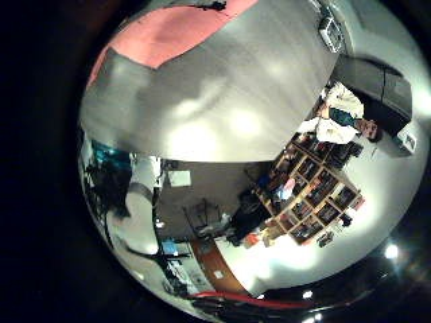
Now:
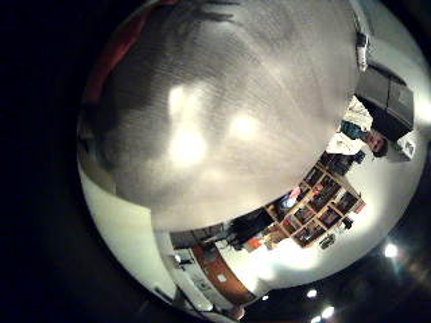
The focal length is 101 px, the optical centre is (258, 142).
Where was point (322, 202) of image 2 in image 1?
[320, 197]
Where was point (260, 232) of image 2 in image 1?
[258, 227]
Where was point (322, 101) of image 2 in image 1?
[264, 68]
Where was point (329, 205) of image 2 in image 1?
[326, 200]
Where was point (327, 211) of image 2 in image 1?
[325, 207]
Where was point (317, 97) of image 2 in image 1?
[255, 64]
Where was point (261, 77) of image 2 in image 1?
[208, 56]
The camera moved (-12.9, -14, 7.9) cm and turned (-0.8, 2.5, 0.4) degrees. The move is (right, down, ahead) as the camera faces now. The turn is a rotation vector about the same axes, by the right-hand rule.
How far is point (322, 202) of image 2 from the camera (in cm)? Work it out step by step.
In image 1: (320, 197)
Lens distortion: too large to triangulate
Depth ≈ 154.7 cm
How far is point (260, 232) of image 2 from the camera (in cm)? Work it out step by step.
In image 1: (258, 227)
Lens distortion: too large to triangulate
Depth ≈ 179.3 cm
